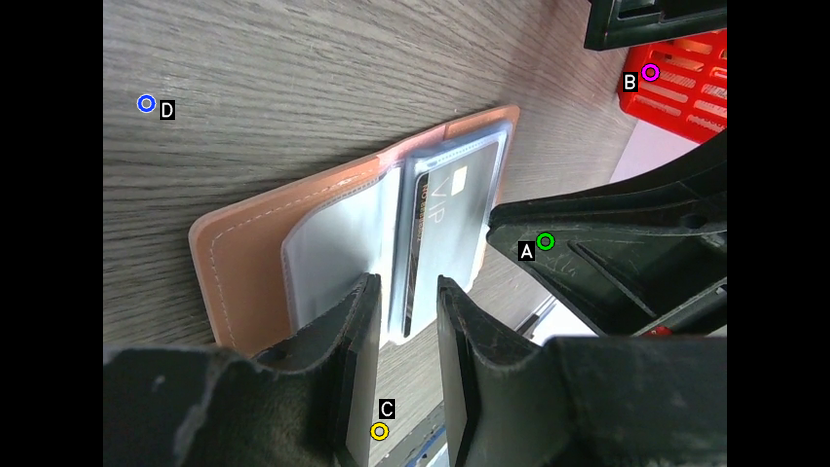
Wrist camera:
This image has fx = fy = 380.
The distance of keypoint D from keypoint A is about 148 millimetres.
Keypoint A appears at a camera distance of 169 millimetres.
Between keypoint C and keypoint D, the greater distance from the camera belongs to keypoint C.
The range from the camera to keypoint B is 341 millimetres.
